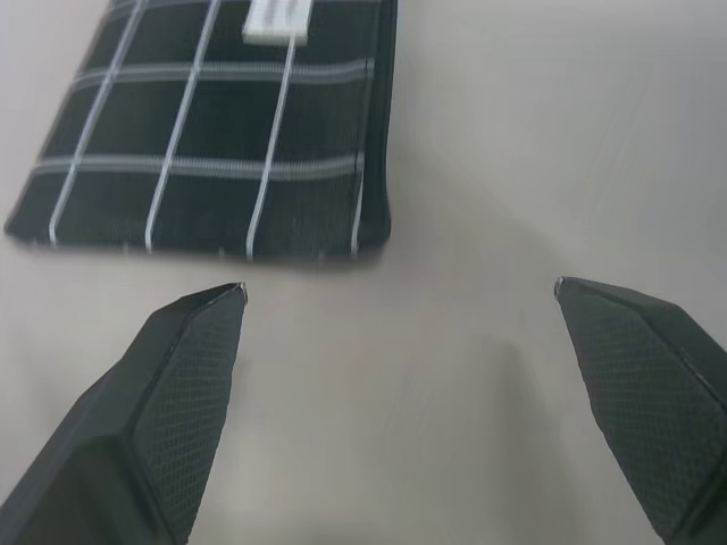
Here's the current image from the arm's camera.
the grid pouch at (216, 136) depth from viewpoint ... 15.0cm
